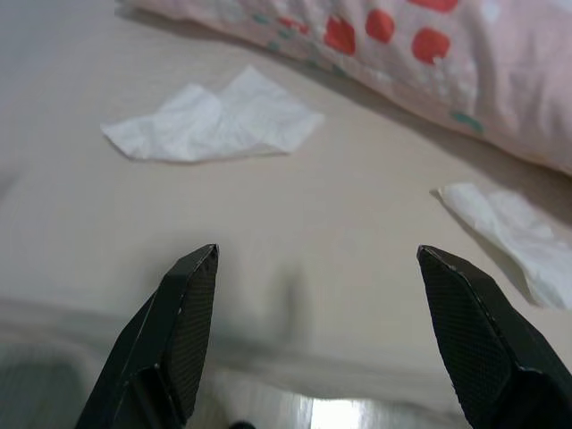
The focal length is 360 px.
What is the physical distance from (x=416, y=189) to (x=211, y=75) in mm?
219

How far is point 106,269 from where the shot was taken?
277 millimetres

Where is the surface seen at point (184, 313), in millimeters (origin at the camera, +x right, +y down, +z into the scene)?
(-23, 22, 79)

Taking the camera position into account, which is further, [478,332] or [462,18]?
[462,18]

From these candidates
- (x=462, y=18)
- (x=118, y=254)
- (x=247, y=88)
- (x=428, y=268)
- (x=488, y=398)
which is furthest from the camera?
(x=247, y=88)

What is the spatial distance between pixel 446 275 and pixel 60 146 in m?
0.356

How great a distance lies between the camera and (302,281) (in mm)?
269

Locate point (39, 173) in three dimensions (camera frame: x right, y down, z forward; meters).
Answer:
(-0.221, -0.034, 0.322)

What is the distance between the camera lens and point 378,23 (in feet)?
0.853

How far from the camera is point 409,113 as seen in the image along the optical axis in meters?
0.327

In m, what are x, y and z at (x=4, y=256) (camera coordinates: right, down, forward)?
(-0.227, 0.035, 0.290)

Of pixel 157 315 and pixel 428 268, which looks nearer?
pixel 157 315

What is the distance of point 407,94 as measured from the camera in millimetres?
285

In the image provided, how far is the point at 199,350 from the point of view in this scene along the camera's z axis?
8.8 centimetres

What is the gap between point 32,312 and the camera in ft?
0.904

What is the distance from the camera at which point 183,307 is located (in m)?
0.079

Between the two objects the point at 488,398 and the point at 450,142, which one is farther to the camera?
the point at 450,142

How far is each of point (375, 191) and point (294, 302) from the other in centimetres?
11.1

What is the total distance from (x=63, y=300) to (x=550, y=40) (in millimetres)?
371

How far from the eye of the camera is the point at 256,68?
1.152 feet

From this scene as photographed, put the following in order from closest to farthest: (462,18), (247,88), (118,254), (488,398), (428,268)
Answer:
(488,398) < (428,268) < (462,18) < (118,254) < (247,88)

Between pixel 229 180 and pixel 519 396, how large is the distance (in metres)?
0.261

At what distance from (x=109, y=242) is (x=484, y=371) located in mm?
278
